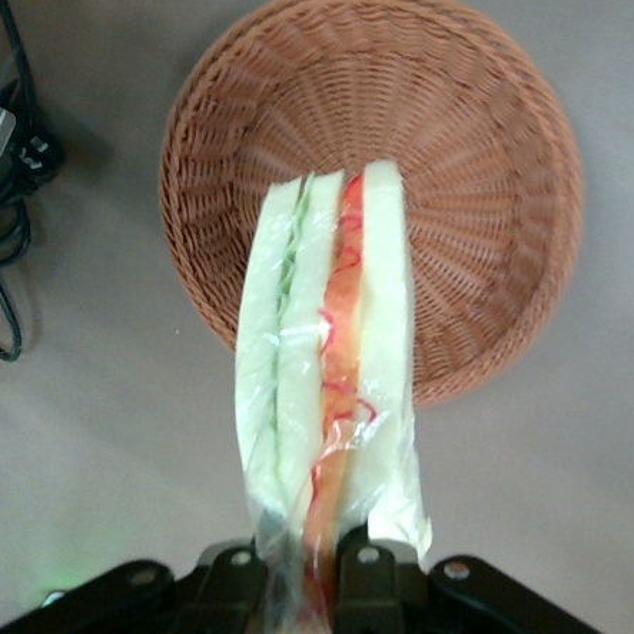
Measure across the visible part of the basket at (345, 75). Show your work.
True span ≈ 28.4 cm
Edges: (170, 121), (577, 243)
Span in pixels = sqrt((577 - 170)^2 + (243 - 121)^2) = 425 px
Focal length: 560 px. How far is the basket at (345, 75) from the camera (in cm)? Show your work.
Depth = focal length * true span / span in pixels = 560 * 28.4 / 425 = 37.4 cm
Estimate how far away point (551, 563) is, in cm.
51.3
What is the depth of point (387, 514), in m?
0.126
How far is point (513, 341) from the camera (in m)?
0.390
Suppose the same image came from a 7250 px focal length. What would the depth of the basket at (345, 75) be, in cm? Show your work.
Depth = focal length * true span / span in pixels = 7250 * 28.4 / 425 = 484.5 cm
